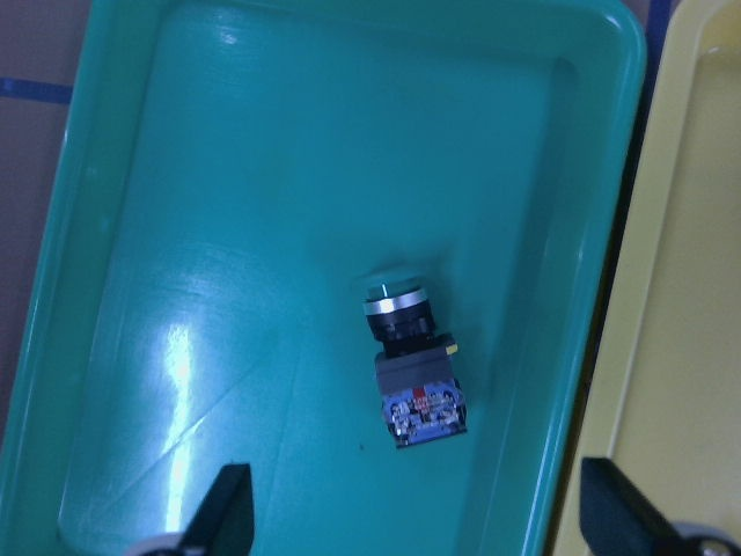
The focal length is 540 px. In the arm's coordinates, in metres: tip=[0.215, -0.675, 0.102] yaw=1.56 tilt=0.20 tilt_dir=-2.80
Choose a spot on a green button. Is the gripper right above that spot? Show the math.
Green button: pixel (410, 359)
Spot straight below the gripper: (413, 425)
Gap right in the image: about 0.000 m
Gap up in the image: about 0.029 m
Image right, in the arm's axes = (cos(yaw), sin(yaw)) = (cos(1.56), sin(1.56)) = (0.011, 1.000)
Image up, in the arm's axes = (-sin(yaw), cos(yaw)) = (-1.000, 0.011)
Move = gap right * image right + gap up * image up = 0.000 * (0.011, 1.000) + 0.029 * (-1.000, 0.011) = (-0.029, 0.000) m
New position = tip + move = (0.215, -0.675) + (-0.029, 0.000) = (0.186, -0.675) m
Distance to move = sqrt((-0.029)^2 + 0.000^2) = 0.029 m
Lined up (within 0.02 m)? 0.029 >= 0.02, so no
